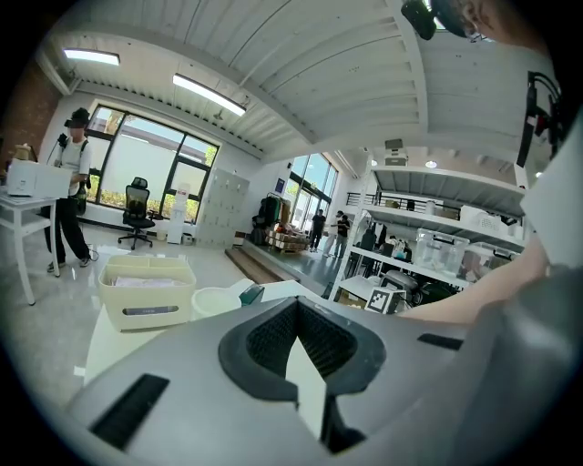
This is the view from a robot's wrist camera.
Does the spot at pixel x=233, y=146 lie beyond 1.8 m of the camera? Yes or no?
Yes.
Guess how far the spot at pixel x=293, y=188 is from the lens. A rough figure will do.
5.1 m.
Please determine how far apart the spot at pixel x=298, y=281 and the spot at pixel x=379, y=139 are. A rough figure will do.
2.6 m.
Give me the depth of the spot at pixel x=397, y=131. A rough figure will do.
1.4 m.
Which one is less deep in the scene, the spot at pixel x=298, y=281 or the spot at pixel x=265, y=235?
The spot at pixel x=298, y=281.
